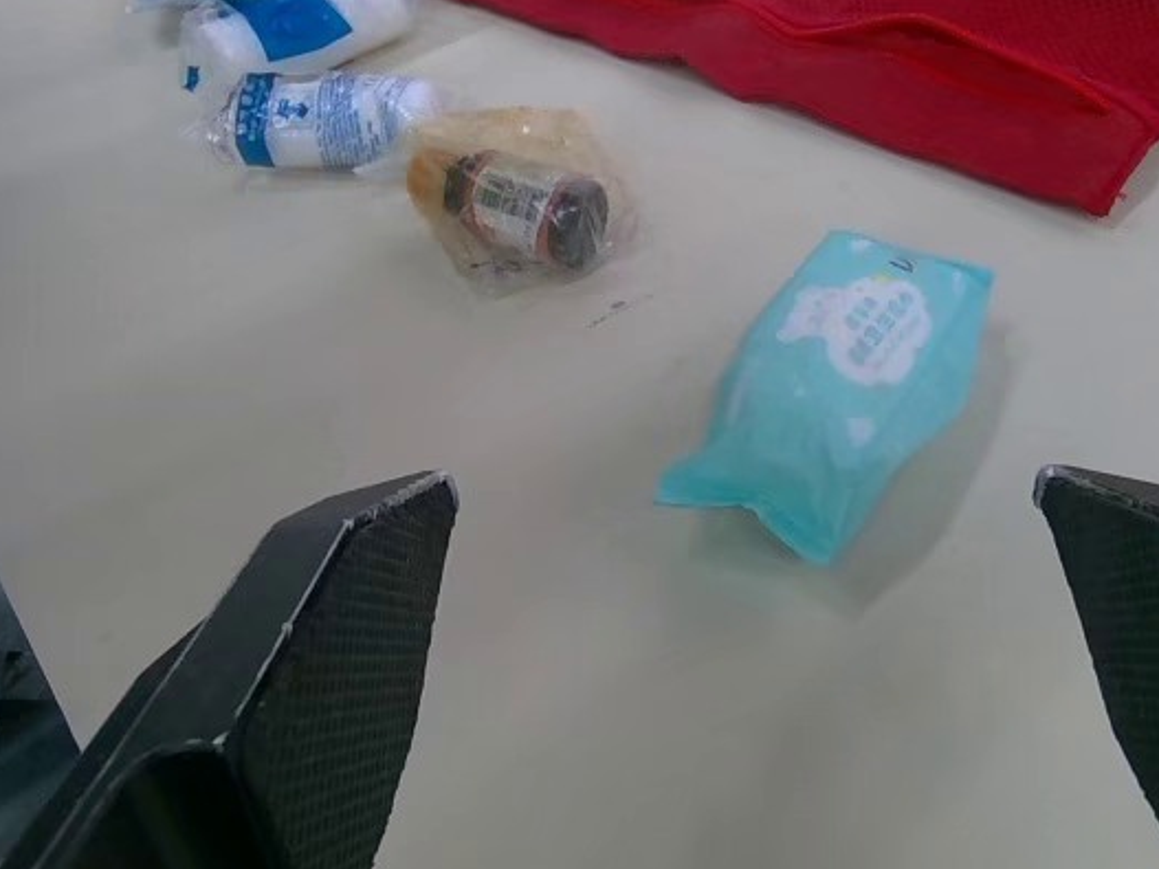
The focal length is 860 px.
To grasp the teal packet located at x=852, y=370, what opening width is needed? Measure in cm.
about 4.5 cm
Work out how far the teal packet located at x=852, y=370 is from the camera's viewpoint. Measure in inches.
about 7.0 in
